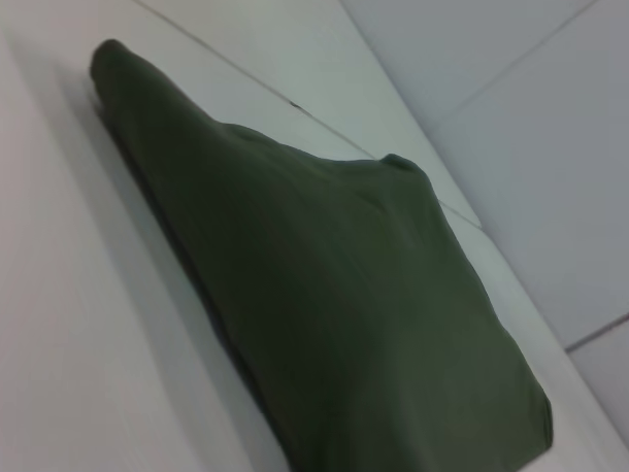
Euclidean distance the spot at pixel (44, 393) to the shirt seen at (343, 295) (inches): 4
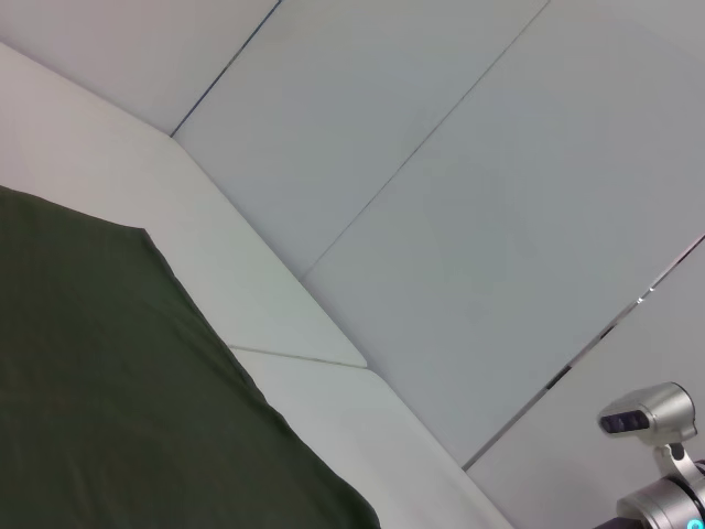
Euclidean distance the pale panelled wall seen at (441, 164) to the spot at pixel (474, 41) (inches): 8
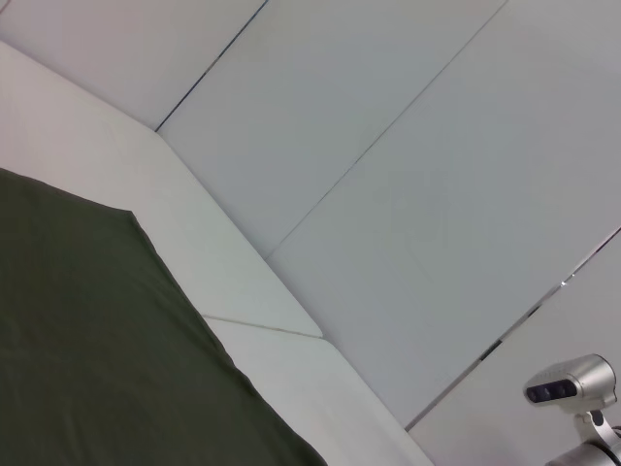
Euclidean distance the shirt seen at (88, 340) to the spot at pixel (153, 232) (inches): 12
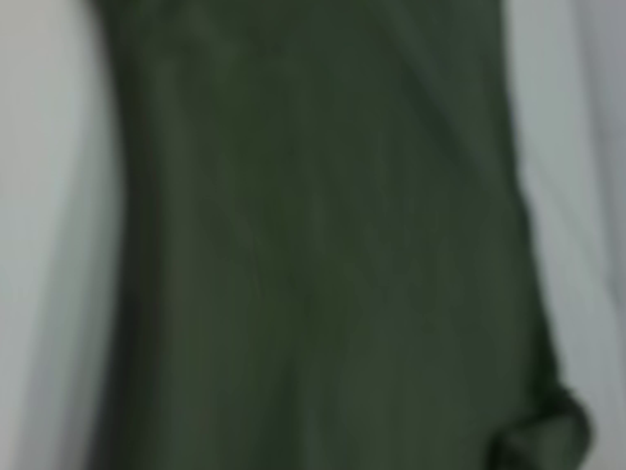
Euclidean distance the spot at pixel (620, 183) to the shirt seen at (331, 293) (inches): 33
